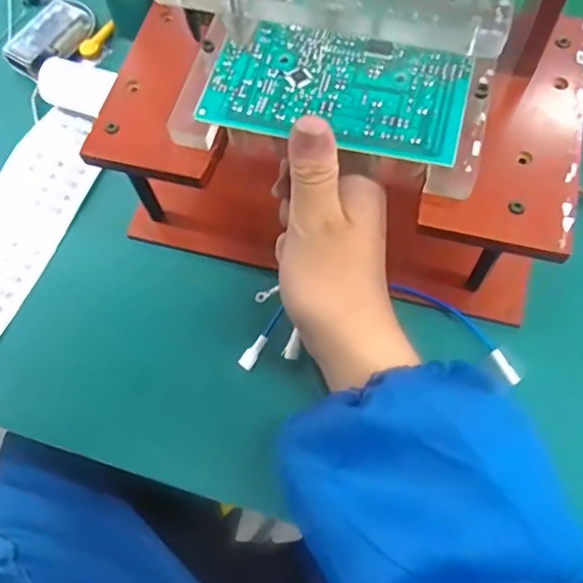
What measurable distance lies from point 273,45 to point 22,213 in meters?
0.216

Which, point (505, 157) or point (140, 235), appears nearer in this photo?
point (505, 157)

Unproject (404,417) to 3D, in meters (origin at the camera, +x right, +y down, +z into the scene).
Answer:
(0.046, 0.051, 0.236)

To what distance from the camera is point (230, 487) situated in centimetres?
33.6

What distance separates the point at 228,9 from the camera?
0.222 metres

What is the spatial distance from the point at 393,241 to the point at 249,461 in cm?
16.2

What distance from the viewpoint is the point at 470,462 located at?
0.230 m

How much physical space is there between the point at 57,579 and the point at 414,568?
318 mm

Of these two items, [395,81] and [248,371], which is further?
[248,371]

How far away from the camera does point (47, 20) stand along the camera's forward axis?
460 millimetres

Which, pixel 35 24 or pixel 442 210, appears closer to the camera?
pixel 442 210

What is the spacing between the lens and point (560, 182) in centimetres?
28.2

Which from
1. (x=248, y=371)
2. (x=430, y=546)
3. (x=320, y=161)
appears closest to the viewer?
(x=430, y=546)

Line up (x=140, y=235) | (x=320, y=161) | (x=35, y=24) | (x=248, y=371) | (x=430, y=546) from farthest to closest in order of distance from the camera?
1. (x=35, y=24)
2. (x=140, y=235)
3. (x=248, y=371)
4. (x=320, y=161)
5. (x=430, y=546)

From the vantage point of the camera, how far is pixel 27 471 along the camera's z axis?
0.473 meters

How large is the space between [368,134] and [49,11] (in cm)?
33.0

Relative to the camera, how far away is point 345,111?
0.925 feet

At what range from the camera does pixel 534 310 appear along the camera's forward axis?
1.161 feet

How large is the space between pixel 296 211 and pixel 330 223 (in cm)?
1.9

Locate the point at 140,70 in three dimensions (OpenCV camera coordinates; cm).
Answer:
(-8.5, -12.4, 32.5)

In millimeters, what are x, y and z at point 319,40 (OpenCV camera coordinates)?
(15, -131, 302)

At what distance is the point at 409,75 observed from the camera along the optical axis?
0.288 meters

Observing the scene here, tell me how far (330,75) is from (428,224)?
0.090 m
